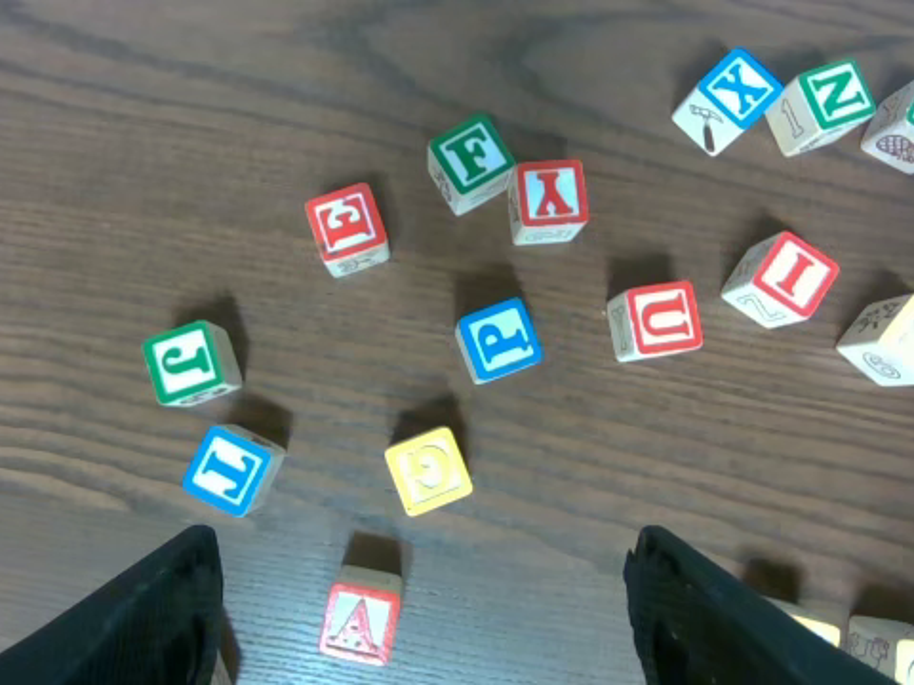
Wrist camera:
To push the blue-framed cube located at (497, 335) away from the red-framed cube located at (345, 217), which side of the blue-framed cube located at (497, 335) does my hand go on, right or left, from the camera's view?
Left
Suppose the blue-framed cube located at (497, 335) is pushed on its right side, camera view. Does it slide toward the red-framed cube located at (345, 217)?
Yes
